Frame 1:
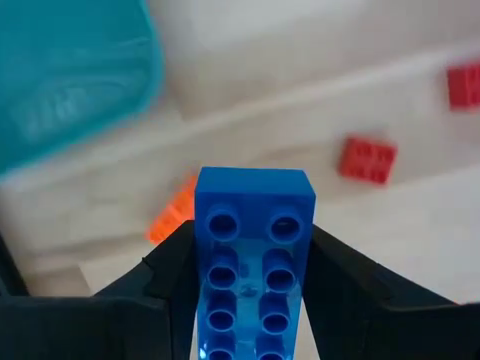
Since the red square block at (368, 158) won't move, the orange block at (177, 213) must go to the right in the image to meet it.
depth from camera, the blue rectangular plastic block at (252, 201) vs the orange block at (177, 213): closer
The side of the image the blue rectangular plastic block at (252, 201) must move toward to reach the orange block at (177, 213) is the left.
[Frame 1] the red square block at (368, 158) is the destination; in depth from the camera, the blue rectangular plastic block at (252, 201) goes farther
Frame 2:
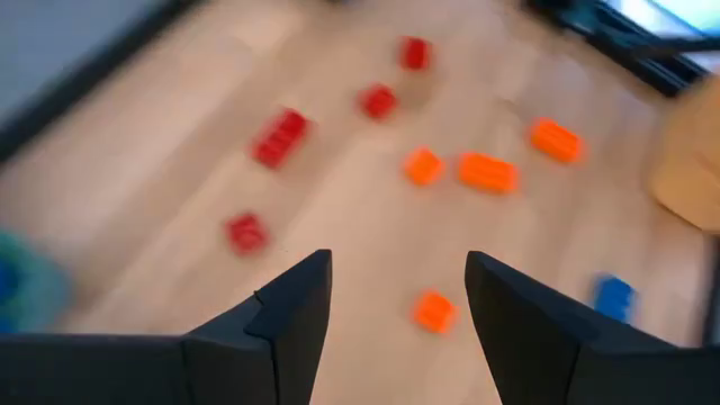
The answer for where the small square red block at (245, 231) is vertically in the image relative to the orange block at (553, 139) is down.
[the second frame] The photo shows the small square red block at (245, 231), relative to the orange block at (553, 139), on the left.
